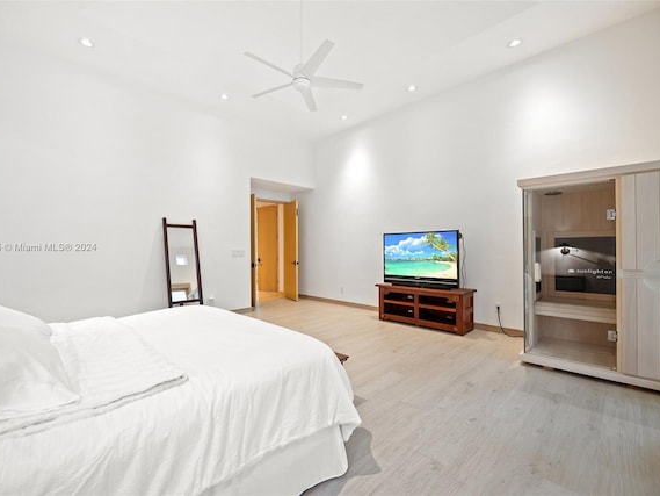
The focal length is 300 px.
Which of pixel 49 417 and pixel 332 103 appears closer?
pixel 49 417

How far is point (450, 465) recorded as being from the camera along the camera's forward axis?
5.48ft

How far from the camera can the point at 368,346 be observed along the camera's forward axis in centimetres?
353

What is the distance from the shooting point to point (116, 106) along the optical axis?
3874 mm

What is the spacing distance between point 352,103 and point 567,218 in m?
3.34

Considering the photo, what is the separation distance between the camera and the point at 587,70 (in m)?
3.49

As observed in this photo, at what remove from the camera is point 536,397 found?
240 cm

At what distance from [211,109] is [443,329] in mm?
4781

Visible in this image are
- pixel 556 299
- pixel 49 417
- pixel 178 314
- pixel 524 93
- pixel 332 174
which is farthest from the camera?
pixel 332 174

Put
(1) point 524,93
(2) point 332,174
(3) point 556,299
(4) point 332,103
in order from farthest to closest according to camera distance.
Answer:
(2) point 332,174, (4) point 332,103, (1) point 524,93, (3) point 556,299

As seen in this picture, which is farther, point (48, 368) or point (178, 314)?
point (178, 314)

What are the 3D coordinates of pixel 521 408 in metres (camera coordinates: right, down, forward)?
(1.37, 1.15, 2.24)

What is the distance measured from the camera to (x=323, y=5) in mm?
2872

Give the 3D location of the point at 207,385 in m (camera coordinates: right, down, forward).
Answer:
(-0.50, 0.55, 1.21)

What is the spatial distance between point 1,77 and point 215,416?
4.43 metres

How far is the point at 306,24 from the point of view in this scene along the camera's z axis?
10.2 ft

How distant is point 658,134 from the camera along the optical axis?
3138mm

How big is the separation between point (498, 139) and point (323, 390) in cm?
404

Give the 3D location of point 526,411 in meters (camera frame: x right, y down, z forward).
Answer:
(1.37, 1.15, 2.20)

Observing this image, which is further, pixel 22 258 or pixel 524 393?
pixel 22 258

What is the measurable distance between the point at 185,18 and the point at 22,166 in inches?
95.2

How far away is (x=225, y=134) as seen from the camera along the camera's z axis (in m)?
5.02

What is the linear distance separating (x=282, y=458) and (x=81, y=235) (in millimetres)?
3771
